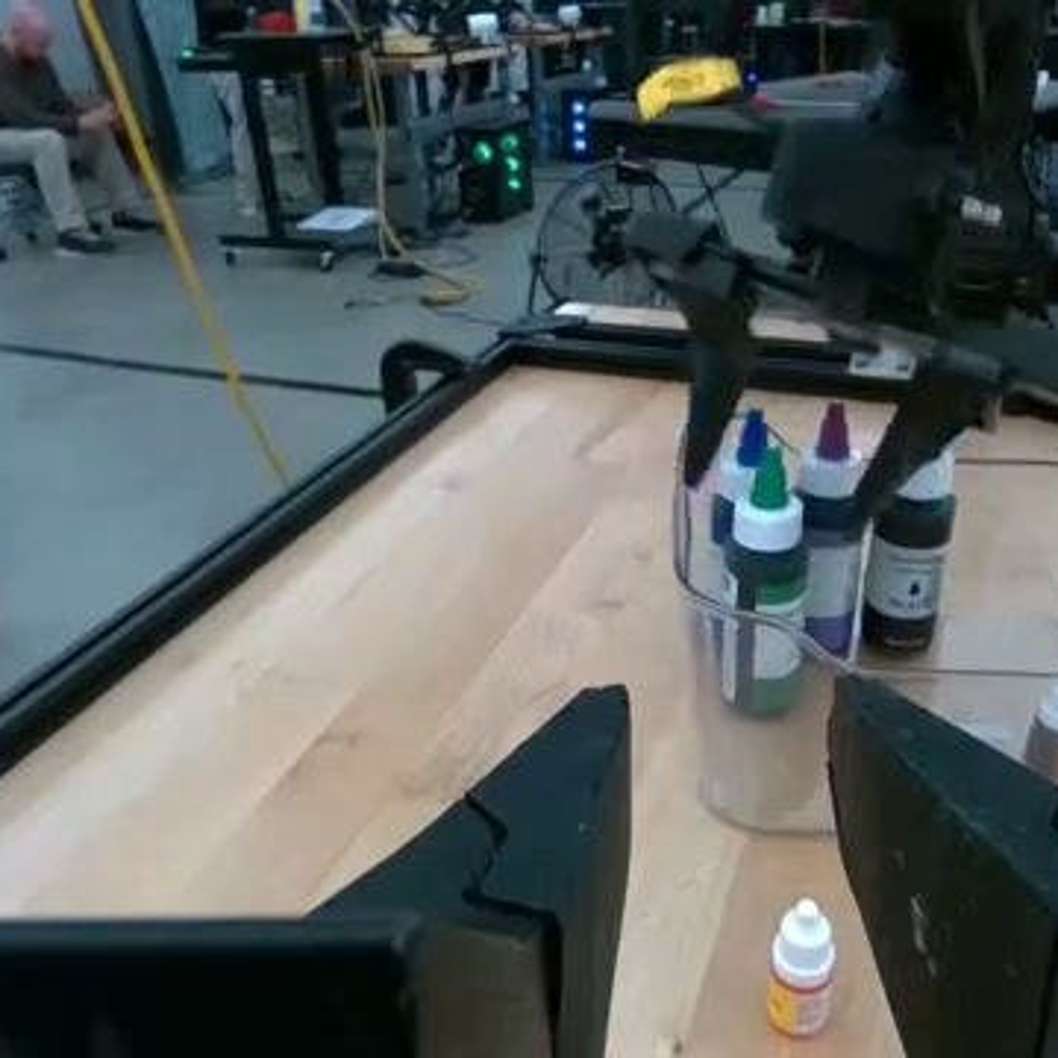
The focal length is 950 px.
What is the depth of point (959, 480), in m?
0.61
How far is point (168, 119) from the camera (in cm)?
478.2
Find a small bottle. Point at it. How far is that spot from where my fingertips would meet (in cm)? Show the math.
Where the fingertips would meet: at (721, 704), depth ~ 11.0 cm
Small bottle: at (915, 518), depth ~ 41.3 cm
Ahead = object depth - fingertip depth = 41.3 - 11.0 = 30.3 cm
Right of the fingertips ~ 11.2 cm
Down from the fingertips ~ -2.8 cm
Total distance = sqrt(ahead**2 + right**2 + down**2) = sqrt(30.3**2 + 11.2**2 + (-2.8)**2) = 32.4 cm
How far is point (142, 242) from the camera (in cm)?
473.6
